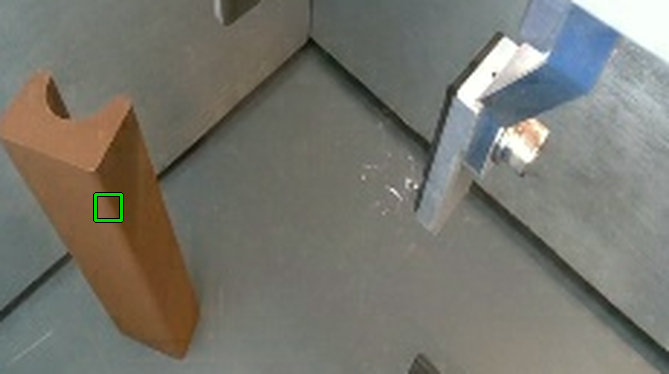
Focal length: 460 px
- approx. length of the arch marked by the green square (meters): 0.152
